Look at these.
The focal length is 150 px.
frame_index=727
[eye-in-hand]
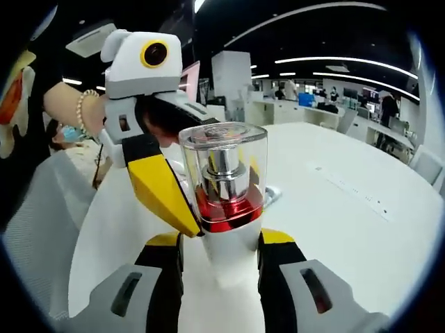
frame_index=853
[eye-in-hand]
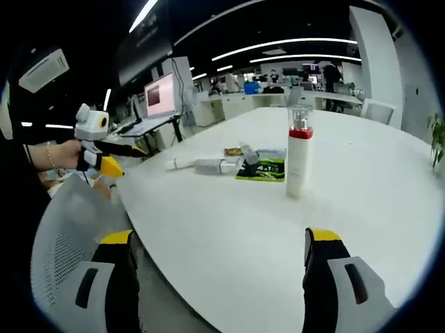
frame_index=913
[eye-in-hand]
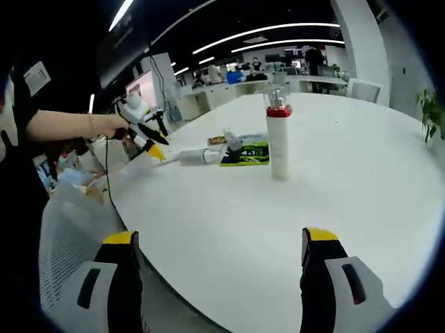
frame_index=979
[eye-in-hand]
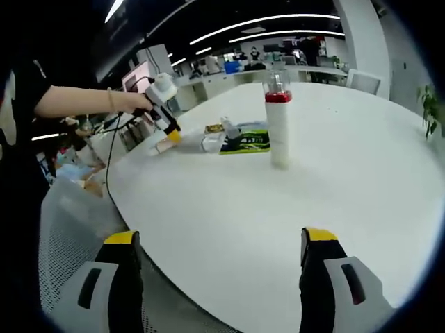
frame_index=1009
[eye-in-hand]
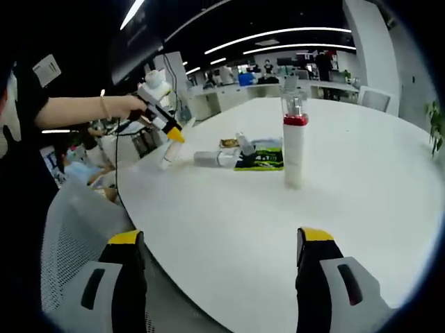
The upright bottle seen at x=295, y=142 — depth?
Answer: It's about 20.9 centimetres away.
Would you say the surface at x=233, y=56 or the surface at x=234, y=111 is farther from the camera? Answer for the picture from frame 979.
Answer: The surface at x=233, y=56.
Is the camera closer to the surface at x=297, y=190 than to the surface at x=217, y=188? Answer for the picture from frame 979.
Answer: Yep
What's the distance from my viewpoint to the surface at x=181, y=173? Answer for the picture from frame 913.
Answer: Estimated at 37.6 centimetres.
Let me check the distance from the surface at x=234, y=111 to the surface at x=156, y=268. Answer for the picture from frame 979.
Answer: roughly 56.1 centimetres
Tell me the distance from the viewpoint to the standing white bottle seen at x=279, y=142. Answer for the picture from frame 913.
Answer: Approximately 22.2 centimetres.
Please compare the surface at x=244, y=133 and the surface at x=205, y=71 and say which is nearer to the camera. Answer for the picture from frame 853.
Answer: I'd say the surface at x=244, y=133.
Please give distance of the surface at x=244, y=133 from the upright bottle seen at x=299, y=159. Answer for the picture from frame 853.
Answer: They're about 43.5 centimetres apart.
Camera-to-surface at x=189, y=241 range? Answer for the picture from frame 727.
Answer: I'd say 19.4 centimetres.
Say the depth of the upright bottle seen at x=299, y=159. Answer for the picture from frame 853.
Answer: Close to 21.5 centimetres.
